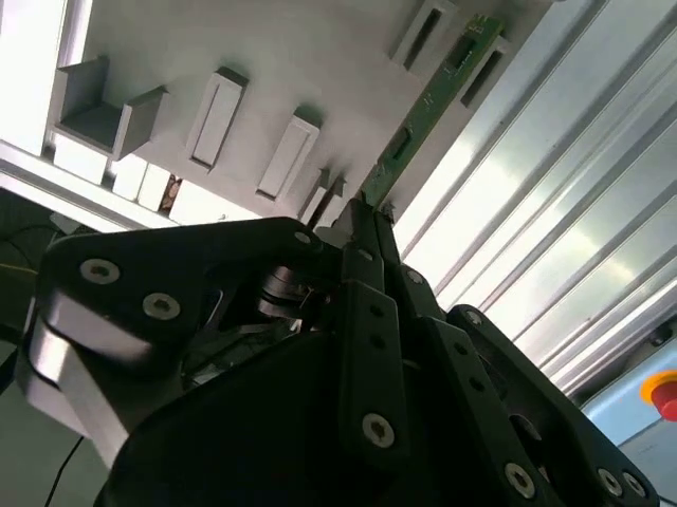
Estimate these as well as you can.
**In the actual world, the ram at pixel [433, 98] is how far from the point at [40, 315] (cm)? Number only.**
14.3

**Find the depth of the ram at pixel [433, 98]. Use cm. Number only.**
16.0

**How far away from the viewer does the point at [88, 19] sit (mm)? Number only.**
229

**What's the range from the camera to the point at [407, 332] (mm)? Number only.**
109

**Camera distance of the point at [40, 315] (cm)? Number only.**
7.2

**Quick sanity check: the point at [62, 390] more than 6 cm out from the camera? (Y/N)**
Y.

